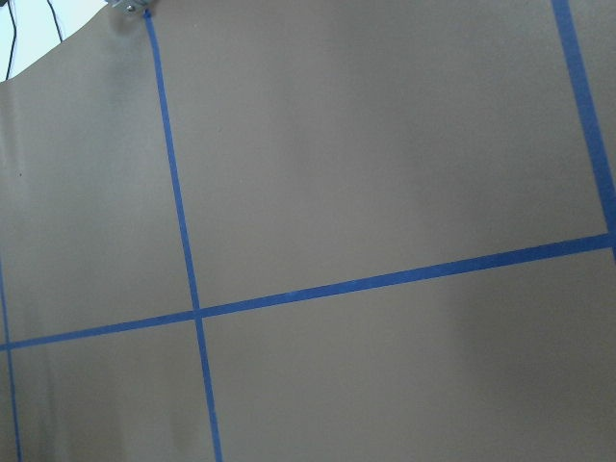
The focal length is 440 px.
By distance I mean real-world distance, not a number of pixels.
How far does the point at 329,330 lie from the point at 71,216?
409 millimetres

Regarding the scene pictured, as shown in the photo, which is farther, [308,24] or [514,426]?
[308,24]

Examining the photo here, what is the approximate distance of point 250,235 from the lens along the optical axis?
1.502ft

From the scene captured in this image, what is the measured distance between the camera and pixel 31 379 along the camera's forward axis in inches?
25.65

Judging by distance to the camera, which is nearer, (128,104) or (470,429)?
(470,429)

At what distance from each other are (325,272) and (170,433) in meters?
0.278

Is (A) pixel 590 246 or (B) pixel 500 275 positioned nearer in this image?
(A) pixel 590 246

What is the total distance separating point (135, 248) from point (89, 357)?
0.562ft

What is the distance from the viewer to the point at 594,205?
1.022 feet

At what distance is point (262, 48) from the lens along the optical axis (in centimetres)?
45.1

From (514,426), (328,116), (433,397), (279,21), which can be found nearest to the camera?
(514,426)

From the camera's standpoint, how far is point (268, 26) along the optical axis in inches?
17.64

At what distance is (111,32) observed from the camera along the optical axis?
1.857 ft

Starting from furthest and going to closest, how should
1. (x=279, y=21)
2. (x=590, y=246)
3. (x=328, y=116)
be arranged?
(x=279, y=21) > (x=328, y=116) > (x=590, y=246)

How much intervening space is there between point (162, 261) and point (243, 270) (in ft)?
0.389

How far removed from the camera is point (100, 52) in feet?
1.889

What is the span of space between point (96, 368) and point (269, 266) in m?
0.308

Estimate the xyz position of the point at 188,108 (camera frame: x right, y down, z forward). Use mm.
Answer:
(-135, -137, 501)

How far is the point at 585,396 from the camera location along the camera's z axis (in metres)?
0.313

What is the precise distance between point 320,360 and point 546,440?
0.191 meters

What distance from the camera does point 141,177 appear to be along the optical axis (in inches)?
21.19

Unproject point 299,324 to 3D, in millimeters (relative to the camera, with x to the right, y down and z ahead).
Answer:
(-8, 92, 428)

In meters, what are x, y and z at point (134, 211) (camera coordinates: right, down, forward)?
(-0.213, -0.022, 0.544)
